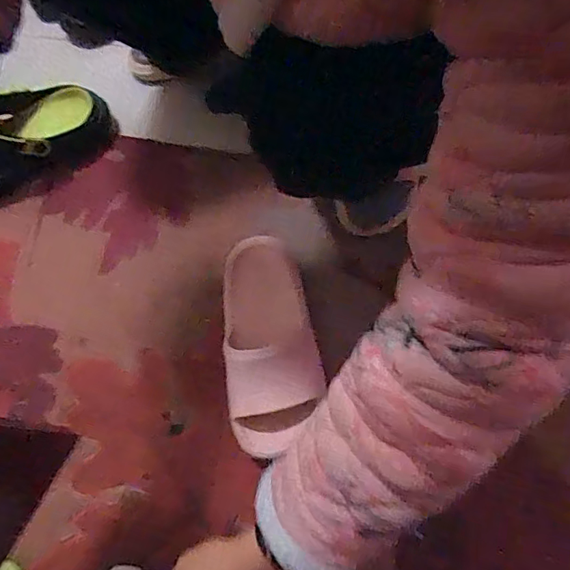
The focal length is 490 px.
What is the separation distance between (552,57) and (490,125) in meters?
0.032

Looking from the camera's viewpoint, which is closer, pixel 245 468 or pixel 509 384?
pixel 509 384

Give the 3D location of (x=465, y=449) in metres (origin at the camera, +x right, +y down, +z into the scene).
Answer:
(0.098, 0.089, 0.263)

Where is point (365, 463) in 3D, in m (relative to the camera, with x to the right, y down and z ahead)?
(0.047, 0.103, 0.282)

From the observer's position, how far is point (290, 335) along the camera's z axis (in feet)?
1.799

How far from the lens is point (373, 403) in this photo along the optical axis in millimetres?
283

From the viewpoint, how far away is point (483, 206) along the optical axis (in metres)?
0.210

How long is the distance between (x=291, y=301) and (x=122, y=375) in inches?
8.79

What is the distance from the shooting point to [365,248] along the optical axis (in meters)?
0.626

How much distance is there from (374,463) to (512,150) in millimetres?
182

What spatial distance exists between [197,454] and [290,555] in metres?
0.255

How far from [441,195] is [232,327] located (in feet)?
1.177

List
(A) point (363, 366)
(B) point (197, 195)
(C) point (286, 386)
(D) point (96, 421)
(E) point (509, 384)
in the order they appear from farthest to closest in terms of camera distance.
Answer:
(B) point (197, 195) > (D) point (96, 421) > (C) point (286, 386) > (A) point (363, 366) > (E) point (509, 384)

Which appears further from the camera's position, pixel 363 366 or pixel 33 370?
pixel 33 370

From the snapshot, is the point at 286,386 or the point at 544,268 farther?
the point at 286,386

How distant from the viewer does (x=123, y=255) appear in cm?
63.3

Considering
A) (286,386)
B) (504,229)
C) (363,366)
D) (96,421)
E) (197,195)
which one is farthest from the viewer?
(197,195)

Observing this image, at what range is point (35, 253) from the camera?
637mm

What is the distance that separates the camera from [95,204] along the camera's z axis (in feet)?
2.158

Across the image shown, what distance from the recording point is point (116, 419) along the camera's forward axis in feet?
1.867

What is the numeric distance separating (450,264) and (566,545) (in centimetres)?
44.6

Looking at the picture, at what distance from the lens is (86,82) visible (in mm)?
937

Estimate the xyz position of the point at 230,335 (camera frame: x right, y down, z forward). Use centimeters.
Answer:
(-6.0, 5.6, 54.1)
